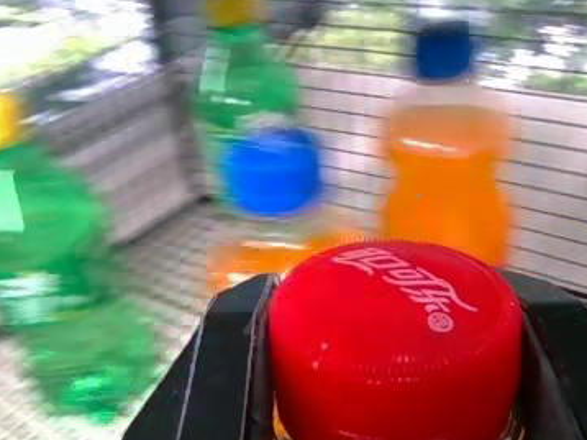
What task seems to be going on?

The gripper is handling a bottle with a red cap.

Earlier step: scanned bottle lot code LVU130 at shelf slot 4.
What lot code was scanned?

LVU130

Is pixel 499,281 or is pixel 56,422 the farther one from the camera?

My answer is pixel 56,422.

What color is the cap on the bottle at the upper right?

Blue

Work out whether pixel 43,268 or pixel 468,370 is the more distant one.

Pixel 43,268 is more distant.

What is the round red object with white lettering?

A bottle cap

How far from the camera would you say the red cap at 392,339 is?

It's about 7.0 cm away.

